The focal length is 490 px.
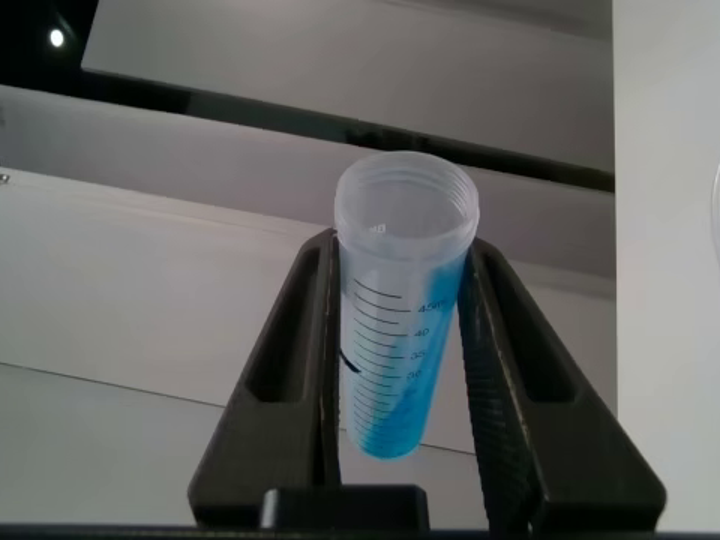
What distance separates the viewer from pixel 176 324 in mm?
969

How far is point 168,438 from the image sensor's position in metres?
1.029

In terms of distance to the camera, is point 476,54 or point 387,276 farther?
point 476,54

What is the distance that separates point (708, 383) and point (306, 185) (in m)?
0.912

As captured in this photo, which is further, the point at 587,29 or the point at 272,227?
the point at 587,29

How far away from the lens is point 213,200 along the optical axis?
3.653 feet

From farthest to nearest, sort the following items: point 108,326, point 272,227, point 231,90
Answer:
point 231,90 → point 108,326 → point 272,227

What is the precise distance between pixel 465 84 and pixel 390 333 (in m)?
1.507

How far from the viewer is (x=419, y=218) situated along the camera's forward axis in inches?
4.65

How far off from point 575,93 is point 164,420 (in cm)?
146.5

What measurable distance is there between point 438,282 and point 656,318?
260mm

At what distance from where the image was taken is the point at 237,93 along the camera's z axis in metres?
1.444

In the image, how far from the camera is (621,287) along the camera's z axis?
354mm

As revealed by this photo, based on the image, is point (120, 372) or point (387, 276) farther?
point (120, 372)

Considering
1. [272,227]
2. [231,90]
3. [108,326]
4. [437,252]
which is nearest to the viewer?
[437,252]

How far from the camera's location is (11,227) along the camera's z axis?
909 millimetres

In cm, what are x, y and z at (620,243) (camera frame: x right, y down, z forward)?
(19.7, -2.0, 36.9)

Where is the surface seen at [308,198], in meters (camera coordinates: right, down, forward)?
(-0.117, -0.160, 1.091)

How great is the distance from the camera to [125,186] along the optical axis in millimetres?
1118

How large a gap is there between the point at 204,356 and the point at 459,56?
45.16 inches

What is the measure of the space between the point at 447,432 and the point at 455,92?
100.2 centimetres

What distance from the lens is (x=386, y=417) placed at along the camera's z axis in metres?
0.148

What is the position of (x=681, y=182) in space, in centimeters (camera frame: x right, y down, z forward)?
(20.5, -5.6, 31.0)
